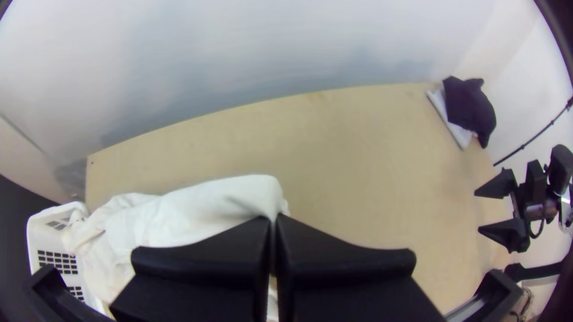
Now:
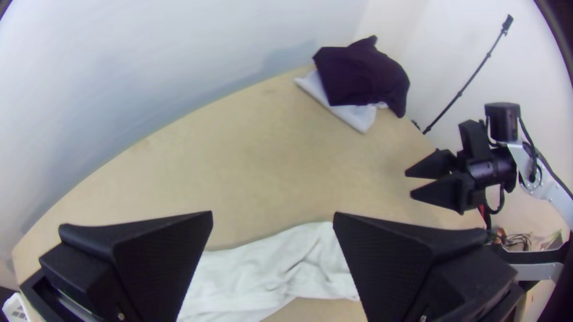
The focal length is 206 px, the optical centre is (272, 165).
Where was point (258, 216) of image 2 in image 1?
[403, 181]
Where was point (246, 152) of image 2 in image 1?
[398, 134]
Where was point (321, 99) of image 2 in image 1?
[442, 114]
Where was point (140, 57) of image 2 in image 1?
[326, 25]
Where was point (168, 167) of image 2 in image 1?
[343, 123]
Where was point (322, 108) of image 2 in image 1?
[441, 121]
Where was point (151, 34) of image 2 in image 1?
[342, 12]
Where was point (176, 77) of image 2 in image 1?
[341, 53]
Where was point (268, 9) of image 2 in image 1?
[416, 28]
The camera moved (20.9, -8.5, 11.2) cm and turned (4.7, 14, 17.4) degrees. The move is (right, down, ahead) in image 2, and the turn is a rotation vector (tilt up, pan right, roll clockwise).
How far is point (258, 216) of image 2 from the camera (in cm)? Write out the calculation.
Same point in image 1: (403, 181)
Lens distortion: too large to triangulate
Estimated depth ≈ 32.1 cm
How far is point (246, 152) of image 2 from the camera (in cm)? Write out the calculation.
Same point in image 1: (398, 134)
Lens distortion: too large to triangulate
Estimated depth ≈ 37.6 cm
